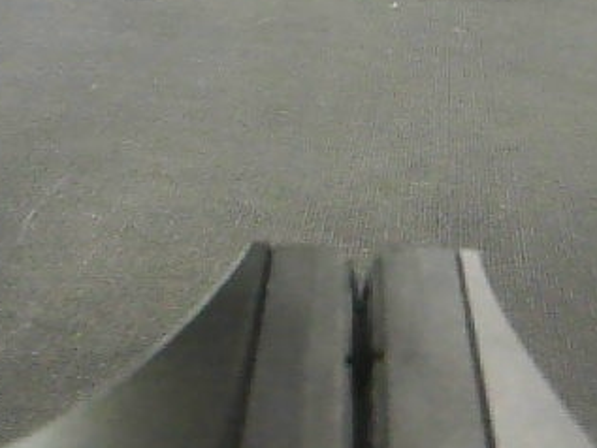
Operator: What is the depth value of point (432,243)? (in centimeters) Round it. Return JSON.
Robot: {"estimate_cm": 42}
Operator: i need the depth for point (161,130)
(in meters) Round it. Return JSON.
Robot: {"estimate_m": 0.52}
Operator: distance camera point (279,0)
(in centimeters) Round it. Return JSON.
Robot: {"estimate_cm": 76}
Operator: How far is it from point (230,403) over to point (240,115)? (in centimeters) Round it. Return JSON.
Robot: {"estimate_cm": 47}
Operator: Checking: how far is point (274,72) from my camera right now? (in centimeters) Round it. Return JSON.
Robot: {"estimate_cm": 61}
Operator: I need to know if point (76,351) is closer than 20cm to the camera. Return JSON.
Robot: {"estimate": false}
